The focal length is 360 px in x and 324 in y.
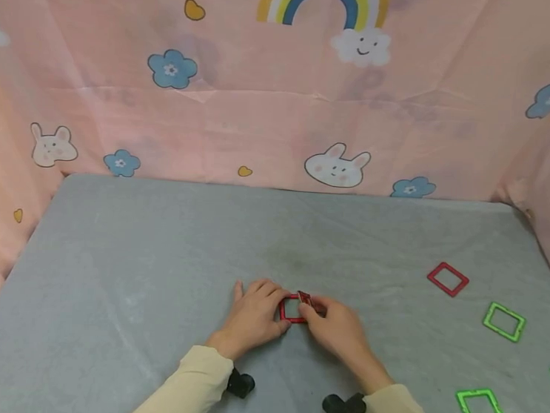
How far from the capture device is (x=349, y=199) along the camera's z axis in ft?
2.607

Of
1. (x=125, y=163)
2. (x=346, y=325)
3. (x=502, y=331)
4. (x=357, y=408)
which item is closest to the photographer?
(x=357, y=408)

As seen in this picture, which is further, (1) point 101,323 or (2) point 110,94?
(2) point 110,94

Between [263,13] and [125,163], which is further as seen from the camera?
[125,163]

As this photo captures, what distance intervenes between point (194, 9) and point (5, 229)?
539 millimetres

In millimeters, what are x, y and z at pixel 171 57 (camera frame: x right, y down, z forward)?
(-176, -279, 586)

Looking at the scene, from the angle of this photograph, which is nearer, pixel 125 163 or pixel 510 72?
pixel 510 72

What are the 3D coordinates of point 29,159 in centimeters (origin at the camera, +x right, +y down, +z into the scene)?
(-48.8, -10.4, 66.3)

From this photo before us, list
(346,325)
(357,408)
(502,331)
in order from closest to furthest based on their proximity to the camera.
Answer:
(357,408)
(346,325)
(502,331)

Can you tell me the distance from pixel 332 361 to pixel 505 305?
333 mm

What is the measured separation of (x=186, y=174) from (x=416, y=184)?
489mm

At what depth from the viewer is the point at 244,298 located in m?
0.579

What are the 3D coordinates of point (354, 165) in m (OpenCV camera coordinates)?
(0.158, -0.091, 0.743)

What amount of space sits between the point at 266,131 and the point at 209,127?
112 millimetres

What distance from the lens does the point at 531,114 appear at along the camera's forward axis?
0.627 m

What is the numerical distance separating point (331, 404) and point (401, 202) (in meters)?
0.476

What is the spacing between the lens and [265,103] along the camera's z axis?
64.9 cm

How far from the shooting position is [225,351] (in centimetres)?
48.8

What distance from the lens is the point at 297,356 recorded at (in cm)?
59.2

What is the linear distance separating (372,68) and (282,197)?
327mm

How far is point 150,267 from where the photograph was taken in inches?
25.85

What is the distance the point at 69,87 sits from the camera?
63.4 cm

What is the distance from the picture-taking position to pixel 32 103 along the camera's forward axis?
648 mm
